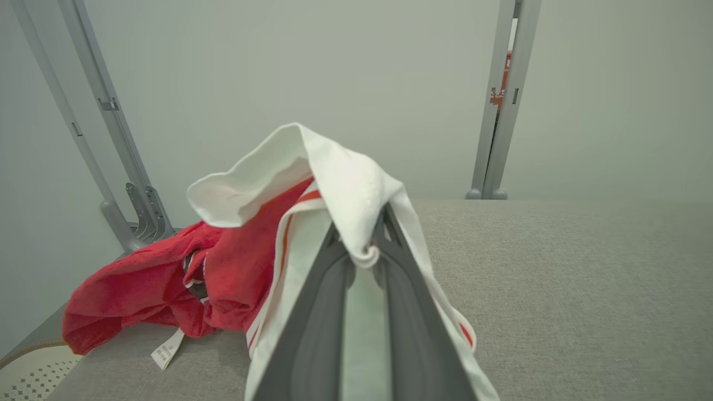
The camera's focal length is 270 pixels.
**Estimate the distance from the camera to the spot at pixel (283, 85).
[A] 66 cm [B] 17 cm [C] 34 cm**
A

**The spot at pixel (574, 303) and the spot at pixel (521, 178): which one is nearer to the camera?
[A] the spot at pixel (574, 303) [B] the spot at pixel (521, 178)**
A

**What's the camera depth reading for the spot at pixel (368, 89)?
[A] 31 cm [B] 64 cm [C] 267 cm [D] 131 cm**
B

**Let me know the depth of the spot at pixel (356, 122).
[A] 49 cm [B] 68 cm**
B

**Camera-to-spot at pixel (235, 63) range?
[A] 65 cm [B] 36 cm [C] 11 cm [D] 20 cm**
A

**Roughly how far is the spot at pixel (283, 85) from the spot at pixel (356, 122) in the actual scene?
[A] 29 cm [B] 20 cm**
B

